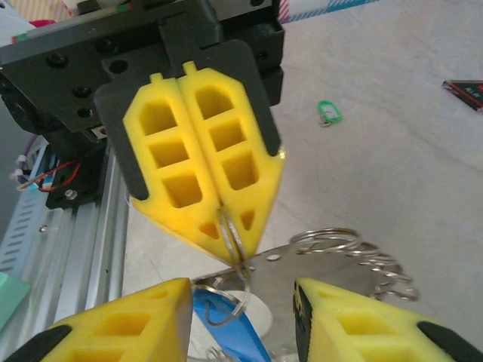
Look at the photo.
Input: If the small red-and-black triangle at (x=464, y=89) and the green tag at (x=326, y=113) swapped places, would the small red-and-black triangle at (x=464, y=89) end up farther left in the picture?
1. no
2. yes
Output: 2.
Input: Viewing the camera frame correctly, on which side of the gripper is the green tag at (x=326, y=113), left or right?
1. right
2. left
Output: 1.
Input: Swiping the small red-and-black triangle at (x=464, y=89) toward the gripper: left or right, from the camera's view?
1. left
2. right
Output: 1.
